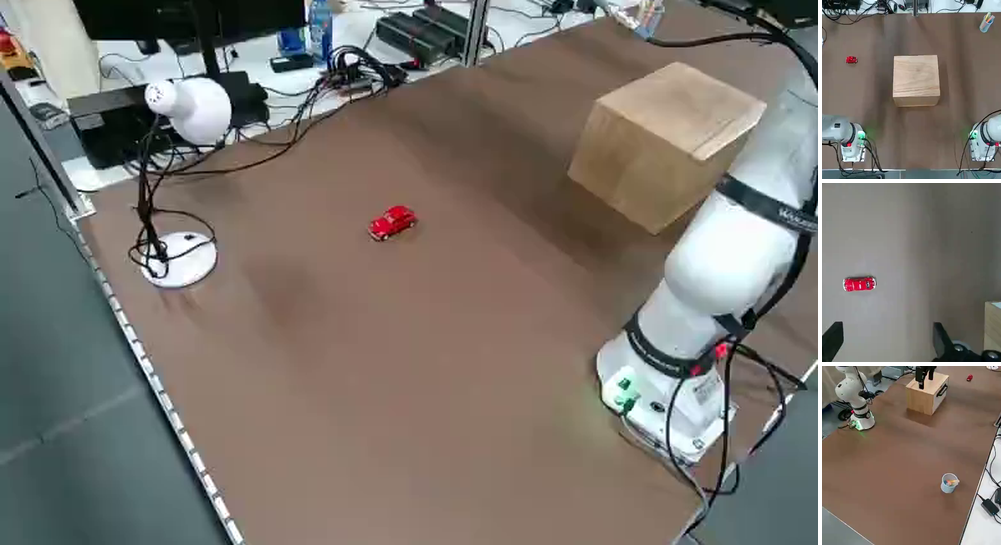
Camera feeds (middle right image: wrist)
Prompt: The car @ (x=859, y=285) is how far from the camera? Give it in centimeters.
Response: 52.9 centimeters.

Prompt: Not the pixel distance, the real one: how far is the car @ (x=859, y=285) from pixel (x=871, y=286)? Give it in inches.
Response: 1.7 inches.

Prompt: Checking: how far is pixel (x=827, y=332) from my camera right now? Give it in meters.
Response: 0.112 meters.

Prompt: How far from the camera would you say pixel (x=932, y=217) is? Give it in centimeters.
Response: 54.4 centimeters.

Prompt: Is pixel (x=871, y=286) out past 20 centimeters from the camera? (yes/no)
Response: Yes.

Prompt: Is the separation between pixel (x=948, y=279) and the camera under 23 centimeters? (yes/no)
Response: No.

